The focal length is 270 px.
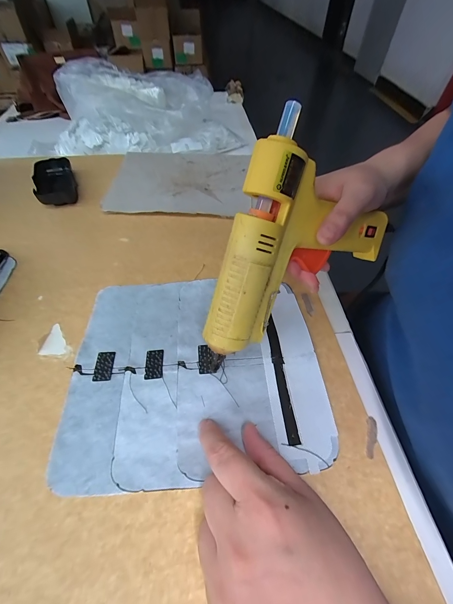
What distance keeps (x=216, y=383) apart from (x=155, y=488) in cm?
8.8

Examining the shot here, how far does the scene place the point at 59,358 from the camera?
10.12 inches

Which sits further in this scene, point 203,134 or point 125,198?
point 203,134

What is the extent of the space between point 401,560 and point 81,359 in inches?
11.28

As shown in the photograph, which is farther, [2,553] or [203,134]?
[203,134]

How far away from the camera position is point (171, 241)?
36.3 cm

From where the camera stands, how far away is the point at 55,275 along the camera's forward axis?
12.85 inches

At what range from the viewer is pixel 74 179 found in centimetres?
44.4

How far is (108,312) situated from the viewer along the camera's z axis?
0.291m

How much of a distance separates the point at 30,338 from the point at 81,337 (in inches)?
1.97

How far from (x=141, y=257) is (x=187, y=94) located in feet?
1.831

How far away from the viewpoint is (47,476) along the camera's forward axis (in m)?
0.198

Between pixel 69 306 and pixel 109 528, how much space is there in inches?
8.24

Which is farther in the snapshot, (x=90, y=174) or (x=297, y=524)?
(x=90, y=174)

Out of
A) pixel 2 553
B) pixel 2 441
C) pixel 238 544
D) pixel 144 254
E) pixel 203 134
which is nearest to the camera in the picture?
pixel 238 544

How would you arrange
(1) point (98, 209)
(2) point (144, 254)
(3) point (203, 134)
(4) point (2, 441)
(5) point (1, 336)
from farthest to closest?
(3) point (203, 134), (1) point (98, 209), (2) point (144, 254), (5) point (1, 336), (4) point (2, 441)

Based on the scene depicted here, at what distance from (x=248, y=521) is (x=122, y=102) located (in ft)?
2.378

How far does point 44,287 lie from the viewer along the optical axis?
0.313 m

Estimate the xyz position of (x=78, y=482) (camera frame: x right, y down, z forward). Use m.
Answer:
(-0.109, 0.132, 0.197)

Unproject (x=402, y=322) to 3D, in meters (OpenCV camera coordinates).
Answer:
(0.146, 0.017, 0.224)

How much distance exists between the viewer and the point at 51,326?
279mm

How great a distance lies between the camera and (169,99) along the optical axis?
68.7 cm

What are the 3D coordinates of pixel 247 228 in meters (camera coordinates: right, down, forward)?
(0.015, -0.053, 0.194)
